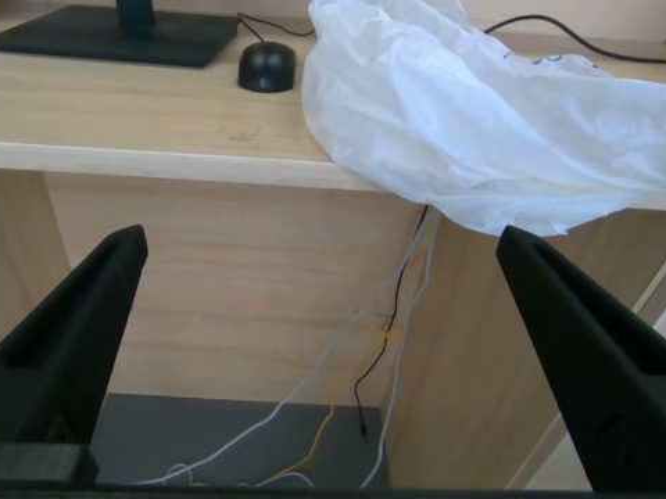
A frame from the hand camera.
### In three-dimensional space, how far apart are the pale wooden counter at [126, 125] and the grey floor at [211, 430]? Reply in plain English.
The pale wooden counter at [126, 125] and the grey floor at [211, 430] sit about 92.4 cm from each other.

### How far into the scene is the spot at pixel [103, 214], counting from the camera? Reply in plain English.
The spot at pixel [103, 214] appears at a camera distance of 80.9 cm.

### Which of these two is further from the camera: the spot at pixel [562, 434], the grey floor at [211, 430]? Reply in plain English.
Of the spot at pixel [562, 434] and the grey floor at [211, 430], the one sitting further away is the grey floor at [211, 430].

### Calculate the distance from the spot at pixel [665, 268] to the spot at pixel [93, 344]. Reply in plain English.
The spot at pixel [93, 344] lies at a distance from the spot at pixel [665, 268] of about 42.3 cm.

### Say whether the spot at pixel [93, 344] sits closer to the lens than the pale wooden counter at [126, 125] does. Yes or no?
Yes.

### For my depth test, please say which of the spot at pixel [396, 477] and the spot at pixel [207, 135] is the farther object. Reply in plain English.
Of the two, the spot at pixel [396, 477] and the spot at pixel [207, 135], the farther is the spot at pixel [396, 477].

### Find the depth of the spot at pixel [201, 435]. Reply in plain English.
Looking through the camera, the spot at pixel [201, 435] is about 104.6 cm away.

